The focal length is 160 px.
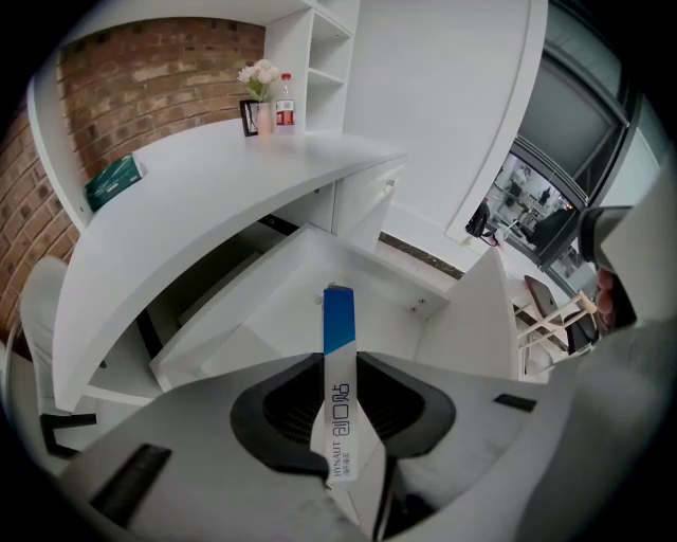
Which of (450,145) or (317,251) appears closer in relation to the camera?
(317,251)

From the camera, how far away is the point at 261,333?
0.240 m

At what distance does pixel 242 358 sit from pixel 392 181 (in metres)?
0.593

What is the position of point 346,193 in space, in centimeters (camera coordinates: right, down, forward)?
(1.3, -13.5, 26.3)

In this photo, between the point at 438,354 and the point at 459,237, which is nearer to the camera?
the point at 438,354

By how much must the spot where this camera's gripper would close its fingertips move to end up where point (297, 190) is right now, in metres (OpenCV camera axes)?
(-0.051, -0.138, 0.045)

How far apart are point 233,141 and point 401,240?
122.1 cm

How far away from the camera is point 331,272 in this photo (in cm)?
33.2

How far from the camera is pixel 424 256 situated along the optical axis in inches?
46.98

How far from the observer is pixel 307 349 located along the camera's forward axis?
0.772ft

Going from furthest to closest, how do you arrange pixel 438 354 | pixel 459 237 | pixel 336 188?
pixel 459 237, pixel 336 188, pixel 438 354

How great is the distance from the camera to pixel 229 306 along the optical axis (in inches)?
7.97

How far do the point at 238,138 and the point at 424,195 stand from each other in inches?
42.19

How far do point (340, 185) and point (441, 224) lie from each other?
3.434ft

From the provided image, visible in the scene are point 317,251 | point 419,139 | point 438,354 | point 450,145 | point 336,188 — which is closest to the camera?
point 438,354

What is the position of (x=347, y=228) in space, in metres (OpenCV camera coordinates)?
(0.020, -0.094, 0.352)

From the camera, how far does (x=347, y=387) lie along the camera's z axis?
92mm

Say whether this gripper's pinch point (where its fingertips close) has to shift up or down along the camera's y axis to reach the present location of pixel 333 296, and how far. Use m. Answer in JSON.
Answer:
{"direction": "up", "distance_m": 0.035}

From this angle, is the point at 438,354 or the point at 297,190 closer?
the point at 297,190

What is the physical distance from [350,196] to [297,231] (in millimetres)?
120

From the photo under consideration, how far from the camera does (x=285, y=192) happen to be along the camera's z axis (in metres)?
0.142

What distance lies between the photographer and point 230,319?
21.4cm

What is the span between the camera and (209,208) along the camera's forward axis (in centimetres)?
11.4

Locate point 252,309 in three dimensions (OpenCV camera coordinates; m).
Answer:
(-0.152, 0.070, 0.255)

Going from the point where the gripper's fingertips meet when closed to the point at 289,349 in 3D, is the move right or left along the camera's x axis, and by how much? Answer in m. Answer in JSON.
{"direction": "left", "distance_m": 0.086}

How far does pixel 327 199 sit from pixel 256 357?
28.7cm

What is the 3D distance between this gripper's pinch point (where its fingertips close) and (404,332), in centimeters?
20.4
